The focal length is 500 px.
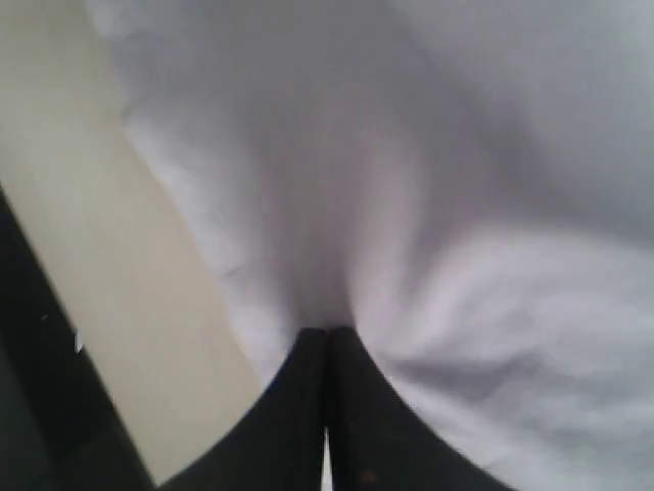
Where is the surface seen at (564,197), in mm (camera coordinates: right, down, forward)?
(50, -5, 105)

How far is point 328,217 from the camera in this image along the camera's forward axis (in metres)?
0.123

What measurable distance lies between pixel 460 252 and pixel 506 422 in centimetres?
4.4

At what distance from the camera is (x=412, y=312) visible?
119 mm

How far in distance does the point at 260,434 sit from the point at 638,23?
0.320 feet

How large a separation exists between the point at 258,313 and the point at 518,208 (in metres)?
0.072

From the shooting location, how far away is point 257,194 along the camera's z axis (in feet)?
0.422

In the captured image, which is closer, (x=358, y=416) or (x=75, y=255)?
(x=358, y=416)

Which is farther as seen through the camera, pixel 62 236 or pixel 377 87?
pixel 62 236

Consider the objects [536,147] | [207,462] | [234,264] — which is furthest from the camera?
[234,264]

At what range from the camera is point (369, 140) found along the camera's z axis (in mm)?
115

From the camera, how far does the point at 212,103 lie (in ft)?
0.419

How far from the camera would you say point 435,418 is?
125mm

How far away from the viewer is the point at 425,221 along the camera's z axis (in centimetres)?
11.5

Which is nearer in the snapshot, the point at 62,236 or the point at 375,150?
the point at 375,150

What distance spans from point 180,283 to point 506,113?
10.1 centimetres

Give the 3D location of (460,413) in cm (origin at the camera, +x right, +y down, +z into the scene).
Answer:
(3.3, 4.6, 12.3)

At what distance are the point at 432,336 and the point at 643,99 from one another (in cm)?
6.5

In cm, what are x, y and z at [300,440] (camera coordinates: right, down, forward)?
(-0.3, 3.1, 7.3)

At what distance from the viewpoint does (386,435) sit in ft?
0.243

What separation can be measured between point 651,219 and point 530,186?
0.075 feet

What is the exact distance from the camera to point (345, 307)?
0.124 m

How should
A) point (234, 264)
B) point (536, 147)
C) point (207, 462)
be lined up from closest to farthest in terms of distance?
point (207, 462) → point (536, 147) → point (234, 264)
